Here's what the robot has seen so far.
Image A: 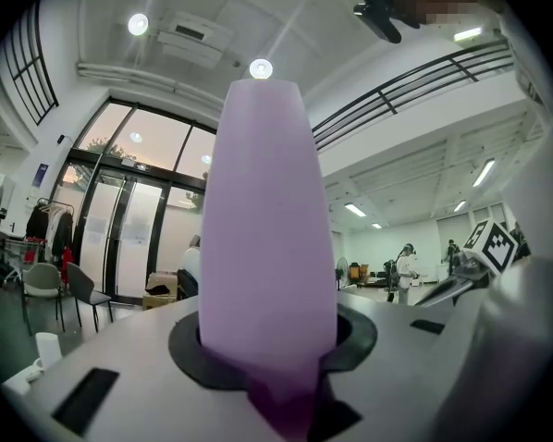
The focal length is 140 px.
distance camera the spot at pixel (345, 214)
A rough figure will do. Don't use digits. Four hundred sixty-eight centimetres.
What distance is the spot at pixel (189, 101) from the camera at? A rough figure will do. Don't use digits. Two hundred sixty-one centimetres.
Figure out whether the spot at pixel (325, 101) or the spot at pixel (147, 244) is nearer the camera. The spot at pixel (147, 244).
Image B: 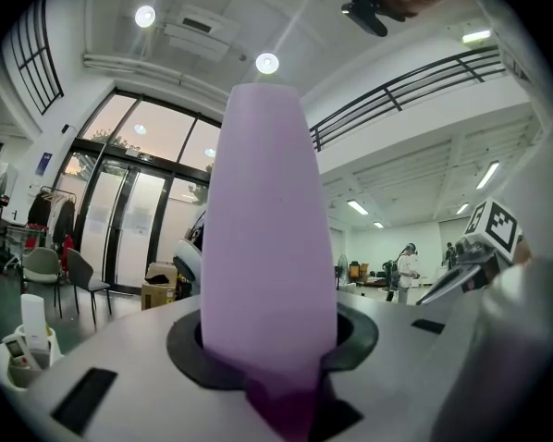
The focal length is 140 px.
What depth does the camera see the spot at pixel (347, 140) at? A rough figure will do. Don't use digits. One hundred ninety-one centimetres.
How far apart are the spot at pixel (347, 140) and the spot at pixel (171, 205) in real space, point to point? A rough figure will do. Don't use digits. Three hundred forty-nine centimetres.
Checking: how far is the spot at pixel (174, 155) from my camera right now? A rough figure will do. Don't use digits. Two hundred fifty-five centimetres.
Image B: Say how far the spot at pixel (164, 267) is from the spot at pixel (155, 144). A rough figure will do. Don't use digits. Two hundred sixty-nine centimetres.
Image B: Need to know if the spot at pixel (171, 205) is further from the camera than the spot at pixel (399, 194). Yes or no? No.
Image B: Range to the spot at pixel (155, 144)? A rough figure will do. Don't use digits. Two hundred twenty-seven centimetres.
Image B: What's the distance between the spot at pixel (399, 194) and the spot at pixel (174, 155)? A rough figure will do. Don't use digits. Five hundred fifty-five centimetres.
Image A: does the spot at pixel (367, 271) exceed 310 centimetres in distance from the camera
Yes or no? Yes.
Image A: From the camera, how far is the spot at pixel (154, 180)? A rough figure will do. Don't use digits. Two hundred twenty-nine centimetres.
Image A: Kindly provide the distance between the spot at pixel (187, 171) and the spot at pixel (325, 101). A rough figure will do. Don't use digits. Three hundred seventy-nine centimetres.
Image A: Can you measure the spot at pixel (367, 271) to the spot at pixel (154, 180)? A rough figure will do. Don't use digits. Seven hundred ninety-seven centimetres.
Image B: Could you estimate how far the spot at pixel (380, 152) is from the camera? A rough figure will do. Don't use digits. One hundred fifty-three centimetres.
